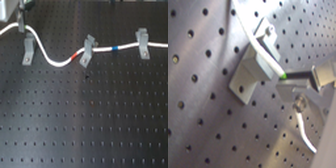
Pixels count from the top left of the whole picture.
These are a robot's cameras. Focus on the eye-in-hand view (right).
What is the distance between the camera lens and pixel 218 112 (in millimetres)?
150

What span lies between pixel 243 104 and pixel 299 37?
14.4 cm

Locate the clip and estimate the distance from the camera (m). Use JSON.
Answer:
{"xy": [247, 75], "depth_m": 0.168}

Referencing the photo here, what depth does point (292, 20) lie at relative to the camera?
0.22 metres

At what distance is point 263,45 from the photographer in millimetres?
156

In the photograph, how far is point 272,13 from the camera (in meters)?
0.19

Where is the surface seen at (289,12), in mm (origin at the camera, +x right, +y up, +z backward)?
(62, 93, -218)

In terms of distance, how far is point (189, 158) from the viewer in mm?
130

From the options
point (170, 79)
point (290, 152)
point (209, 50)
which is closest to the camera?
point (170, 79)

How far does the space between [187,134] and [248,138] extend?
79 mm

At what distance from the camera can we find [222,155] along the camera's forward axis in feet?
0.50

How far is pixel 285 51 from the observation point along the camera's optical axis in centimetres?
21.2

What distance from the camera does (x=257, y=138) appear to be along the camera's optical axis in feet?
0.61

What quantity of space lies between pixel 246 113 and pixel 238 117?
0.039ft

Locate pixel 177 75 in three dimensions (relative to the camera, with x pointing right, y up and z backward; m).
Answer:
(-0.075, 0.007, -0.123)

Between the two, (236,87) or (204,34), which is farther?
(236,87)

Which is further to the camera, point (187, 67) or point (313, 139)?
point (313, 139)

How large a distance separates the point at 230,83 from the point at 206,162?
0.08 metres
